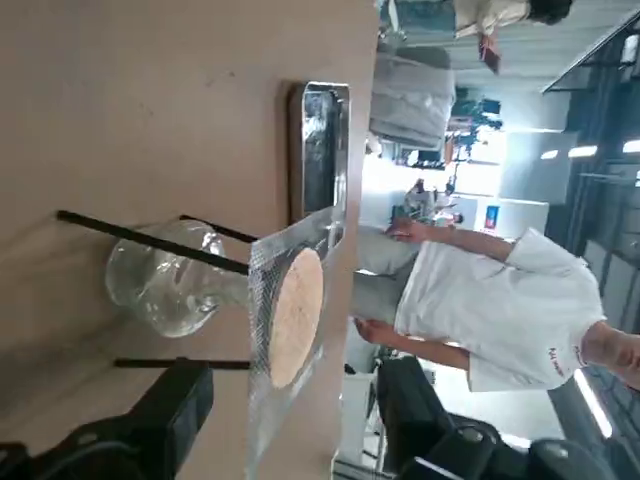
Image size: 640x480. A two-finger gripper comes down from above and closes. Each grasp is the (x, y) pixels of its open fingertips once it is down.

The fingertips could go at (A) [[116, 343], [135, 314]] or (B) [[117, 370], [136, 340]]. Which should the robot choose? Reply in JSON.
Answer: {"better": "B", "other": "blocked"}

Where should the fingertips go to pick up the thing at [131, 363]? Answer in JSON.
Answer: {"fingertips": [[124, 374], [141, 345]]}

